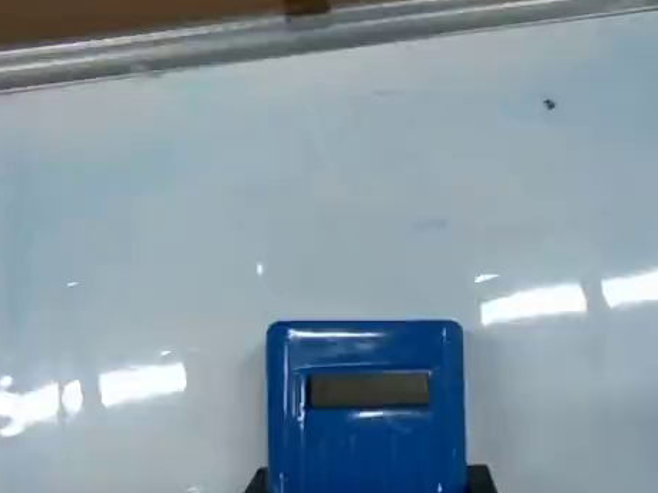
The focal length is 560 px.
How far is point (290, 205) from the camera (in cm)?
18.9
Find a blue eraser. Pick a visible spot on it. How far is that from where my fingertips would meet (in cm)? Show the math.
Where the fingertips would meet: at (377, 485), depth ≈ 15.6 cm
Blue eraser: at (366, 394), depth ≈ 13.1 cm
Forward = object depth - fingertip depth = 13.1 - 15.6 = -2.5 cm
Right of the fingertips ≈ -0.1 cm
Down from the fingertips ≈ -3.0 cm
Total distance = √(forward² + right² + down²) = √((-2.5)² + (-0.1)² + (-3.0)²) = 3.9 cm
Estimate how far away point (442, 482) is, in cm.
12.9
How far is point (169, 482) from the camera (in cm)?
16.9
